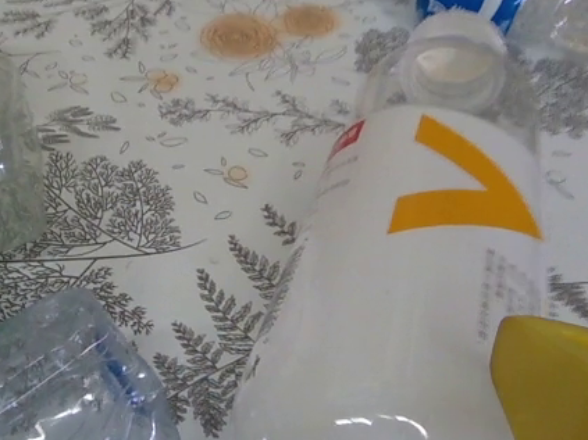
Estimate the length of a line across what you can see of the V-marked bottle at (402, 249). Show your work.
Physical size ~ 5.8 cm
Opposite edges: (300, 238), (543, 264)
Apparent size = sqrt((543 - 300)**2 + (264 - 238)**2) = 244 px
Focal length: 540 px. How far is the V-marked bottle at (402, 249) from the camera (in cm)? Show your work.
Depth = focal length * physical size / apparent size = 540 * 5.8 / 244 = 12.8 cm
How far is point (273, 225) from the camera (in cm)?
20.4
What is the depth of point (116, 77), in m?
0.261
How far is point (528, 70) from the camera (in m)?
0.270
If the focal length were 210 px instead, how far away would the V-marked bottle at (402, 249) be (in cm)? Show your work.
Depth = focal length * physical size / apparent size = 210 * 5.8 / 244 = 5.0 cm
